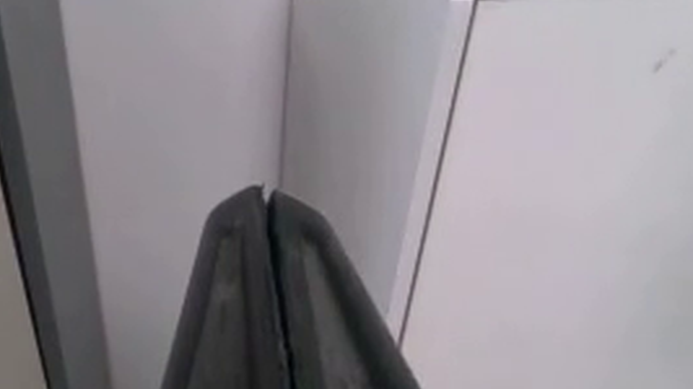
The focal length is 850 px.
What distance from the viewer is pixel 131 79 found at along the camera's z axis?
0.62 m

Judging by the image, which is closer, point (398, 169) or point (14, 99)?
point (14, 99)

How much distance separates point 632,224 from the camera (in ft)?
1.41

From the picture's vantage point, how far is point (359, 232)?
476 mm

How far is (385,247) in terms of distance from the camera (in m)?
0.43

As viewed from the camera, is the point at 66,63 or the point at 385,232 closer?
the point at 385,232

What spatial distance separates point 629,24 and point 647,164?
7.7 cm

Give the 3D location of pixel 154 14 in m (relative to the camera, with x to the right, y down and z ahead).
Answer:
(-0.137, -0.127, 0.595)

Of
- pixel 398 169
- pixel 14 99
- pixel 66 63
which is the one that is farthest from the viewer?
pixel 66 63

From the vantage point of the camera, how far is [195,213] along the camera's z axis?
72.0cm

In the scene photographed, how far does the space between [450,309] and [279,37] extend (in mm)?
273

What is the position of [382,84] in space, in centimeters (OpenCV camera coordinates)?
(1.5, -5.2, 41.5)

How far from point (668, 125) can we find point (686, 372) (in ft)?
0.64

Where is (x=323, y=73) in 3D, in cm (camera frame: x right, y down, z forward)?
(-1.7, -7.3, 53.1)

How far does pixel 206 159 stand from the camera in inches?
26.94

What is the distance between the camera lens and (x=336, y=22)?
19.45 inches

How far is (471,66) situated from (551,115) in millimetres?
48

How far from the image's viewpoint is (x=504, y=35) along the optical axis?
0.35m

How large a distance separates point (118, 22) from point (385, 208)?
0.28 meters

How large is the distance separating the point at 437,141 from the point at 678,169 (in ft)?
0.39

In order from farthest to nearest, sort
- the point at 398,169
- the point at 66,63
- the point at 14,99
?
the point at 66,63 → the point at 398,169 → the point at 14,99

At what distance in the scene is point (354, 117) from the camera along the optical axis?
1.548 feet
